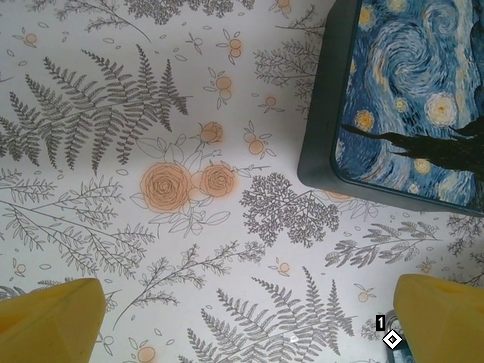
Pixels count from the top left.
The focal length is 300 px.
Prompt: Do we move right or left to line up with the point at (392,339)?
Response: right

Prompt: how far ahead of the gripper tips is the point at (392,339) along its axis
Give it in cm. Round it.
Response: 10

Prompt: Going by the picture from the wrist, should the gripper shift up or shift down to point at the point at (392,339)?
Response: down

